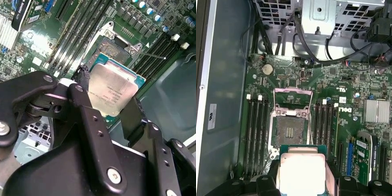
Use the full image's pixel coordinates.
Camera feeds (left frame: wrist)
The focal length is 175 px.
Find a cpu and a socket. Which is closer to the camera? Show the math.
Cpu: pixel (110, 90), depth: about 15.1 cm
Socket: pixel (115, 46), depth: about 27.0 cm
Depths: 15.1 < 27.0
Closer: cpu
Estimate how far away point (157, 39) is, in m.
0.264
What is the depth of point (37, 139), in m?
0.284
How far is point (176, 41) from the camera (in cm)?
25.7
